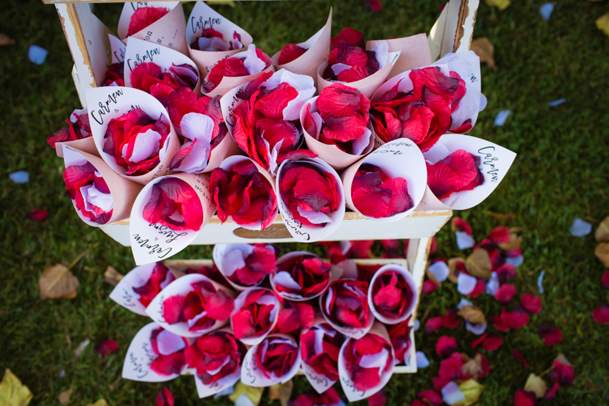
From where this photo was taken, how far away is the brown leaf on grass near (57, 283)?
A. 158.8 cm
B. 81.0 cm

B.

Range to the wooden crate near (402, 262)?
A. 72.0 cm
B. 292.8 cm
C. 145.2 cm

A.

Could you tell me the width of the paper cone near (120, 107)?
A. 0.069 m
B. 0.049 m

A.

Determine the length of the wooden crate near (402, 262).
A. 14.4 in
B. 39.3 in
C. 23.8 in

A.

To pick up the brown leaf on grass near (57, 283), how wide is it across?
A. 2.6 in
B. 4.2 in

A.

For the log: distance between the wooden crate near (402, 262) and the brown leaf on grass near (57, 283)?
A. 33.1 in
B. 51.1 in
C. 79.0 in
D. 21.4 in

D.

